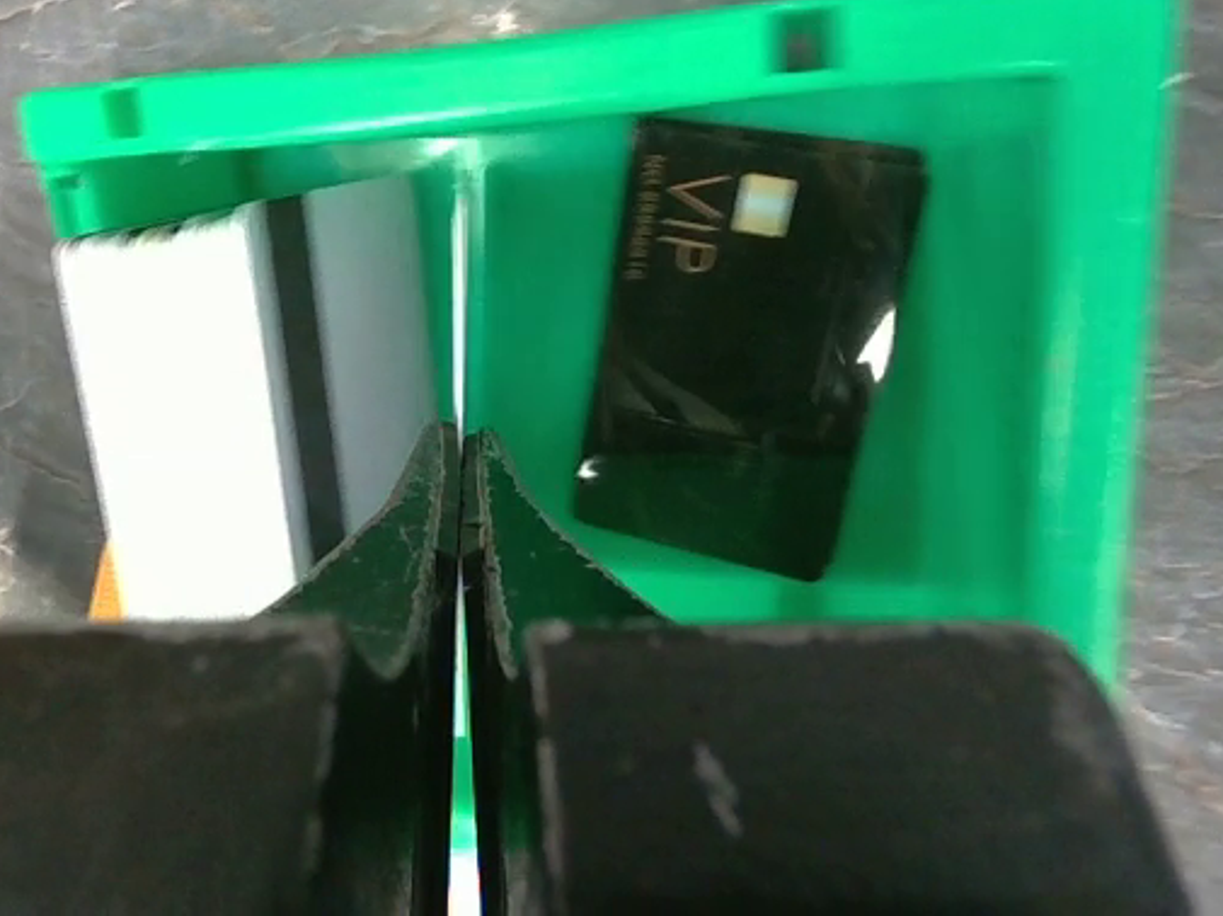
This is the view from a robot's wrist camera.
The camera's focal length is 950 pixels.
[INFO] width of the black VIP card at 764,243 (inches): 2
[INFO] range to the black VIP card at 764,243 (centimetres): 18
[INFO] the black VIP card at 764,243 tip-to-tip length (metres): 0.09
